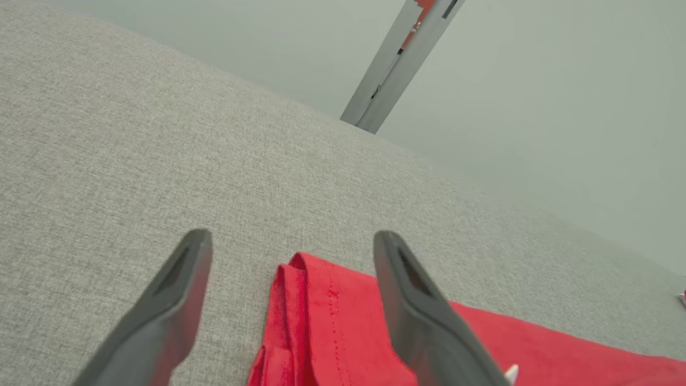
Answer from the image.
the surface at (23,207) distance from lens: 16 cm
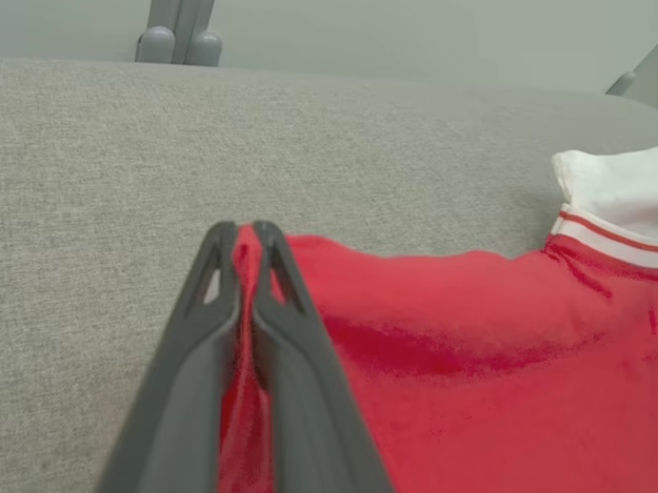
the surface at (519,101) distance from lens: 47 cm
